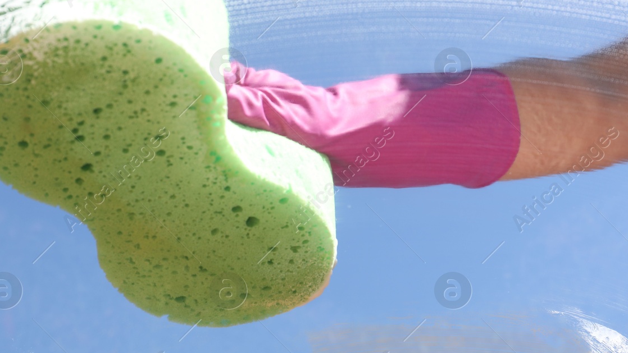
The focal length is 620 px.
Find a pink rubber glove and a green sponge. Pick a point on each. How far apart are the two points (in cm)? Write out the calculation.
Pink rubber glove: at (388, 124), depth ≈ 36.8 cm
Green sponge: at (149, 143), depth ≈ 32.2 cm
Gap across the image ≈ 12.9 cm
Depth gap = 36.8 - 32.2 = 4.6 cm
Total distance = √(gap across the image² + depth gap²) = √(12.9² + 4.6²) = 13.7 cm
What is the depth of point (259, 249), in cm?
36.1
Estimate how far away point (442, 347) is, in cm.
44.2
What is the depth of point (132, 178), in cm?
33.3
